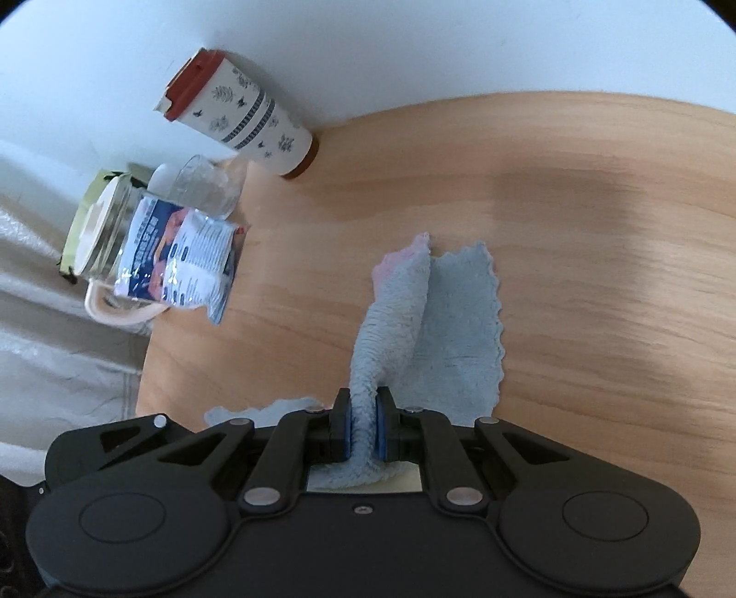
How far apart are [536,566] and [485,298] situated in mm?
178

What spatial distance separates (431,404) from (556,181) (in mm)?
173

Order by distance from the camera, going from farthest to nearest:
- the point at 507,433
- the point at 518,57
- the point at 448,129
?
the point at 448,129 → the point at 518,57 → the point at 507,433

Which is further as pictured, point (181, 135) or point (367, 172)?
point (181, 135)

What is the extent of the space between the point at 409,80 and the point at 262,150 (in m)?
0.168

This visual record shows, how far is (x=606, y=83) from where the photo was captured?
16.5cm

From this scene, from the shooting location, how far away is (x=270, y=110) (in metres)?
0.297

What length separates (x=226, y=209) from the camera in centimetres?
42.8

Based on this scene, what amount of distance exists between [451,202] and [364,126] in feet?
0.526

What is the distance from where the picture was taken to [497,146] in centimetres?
22.8

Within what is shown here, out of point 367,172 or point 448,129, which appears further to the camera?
point 367,172

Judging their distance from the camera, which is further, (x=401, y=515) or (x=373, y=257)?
(x=373, y=257)

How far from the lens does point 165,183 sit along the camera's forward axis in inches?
16.27

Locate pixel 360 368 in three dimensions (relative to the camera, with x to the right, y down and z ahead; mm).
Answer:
(-1, 19, 135)

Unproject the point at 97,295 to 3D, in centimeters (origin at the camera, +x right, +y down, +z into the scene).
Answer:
(-39.9, -3.9, 39.9)

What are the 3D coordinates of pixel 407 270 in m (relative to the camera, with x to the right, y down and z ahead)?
(0.026, -0.029, 0.196)

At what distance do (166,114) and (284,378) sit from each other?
0.937 ft

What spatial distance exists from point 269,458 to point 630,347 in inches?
7.52

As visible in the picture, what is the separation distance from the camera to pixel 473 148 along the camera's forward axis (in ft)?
0.792

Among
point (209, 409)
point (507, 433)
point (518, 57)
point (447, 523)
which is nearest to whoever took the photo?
point (447, 523)

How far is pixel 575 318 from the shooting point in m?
0.174

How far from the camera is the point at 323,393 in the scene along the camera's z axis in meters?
0.272

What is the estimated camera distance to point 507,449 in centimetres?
7.1
